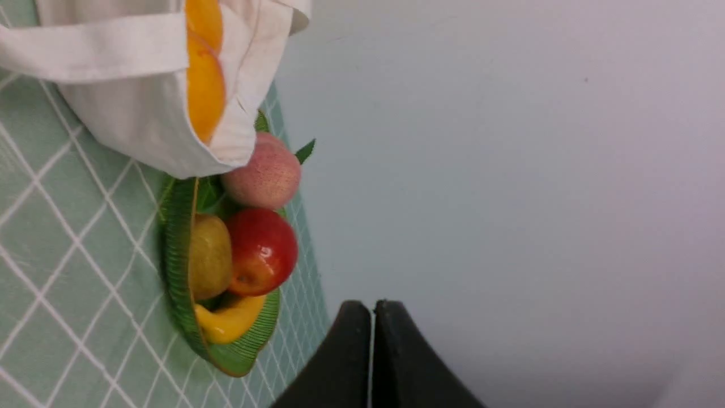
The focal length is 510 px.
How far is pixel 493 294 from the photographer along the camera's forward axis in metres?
0.892

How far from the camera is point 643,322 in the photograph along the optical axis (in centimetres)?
89.1

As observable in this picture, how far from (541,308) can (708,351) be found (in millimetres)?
319

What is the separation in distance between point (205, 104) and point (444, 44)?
397mm

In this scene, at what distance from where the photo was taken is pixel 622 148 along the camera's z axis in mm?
670

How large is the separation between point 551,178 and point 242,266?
0.466m

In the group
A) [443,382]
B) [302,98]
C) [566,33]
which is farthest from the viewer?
[302,98]

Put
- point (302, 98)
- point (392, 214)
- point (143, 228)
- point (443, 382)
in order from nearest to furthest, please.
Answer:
point (443, 382), point (143, 228), point (302, 98), point (392, 214)

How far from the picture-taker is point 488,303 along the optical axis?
2.978 feet

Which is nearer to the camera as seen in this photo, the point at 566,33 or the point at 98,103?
the point at 98,103

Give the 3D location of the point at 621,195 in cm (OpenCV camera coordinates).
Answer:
(35.9, -2.0, 72.0)

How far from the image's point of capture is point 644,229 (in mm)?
755

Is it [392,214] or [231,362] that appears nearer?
[231,362]

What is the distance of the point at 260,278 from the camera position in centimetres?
44.9

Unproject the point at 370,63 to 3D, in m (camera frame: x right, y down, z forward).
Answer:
(0.007, -0.181, 0.632)

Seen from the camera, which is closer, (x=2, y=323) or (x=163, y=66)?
(x=163, y=66)

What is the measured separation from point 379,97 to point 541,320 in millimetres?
523

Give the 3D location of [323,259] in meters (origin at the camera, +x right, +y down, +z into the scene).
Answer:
(-0.072, 0.086, 0.894)

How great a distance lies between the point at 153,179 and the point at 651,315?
0.839 meters

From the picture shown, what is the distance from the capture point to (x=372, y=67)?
63.5 cm

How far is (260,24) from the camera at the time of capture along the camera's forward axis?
1.304ft

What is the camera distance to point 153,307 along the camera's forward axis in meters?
0.379

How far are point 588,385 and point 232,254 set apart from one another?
0.874 meters
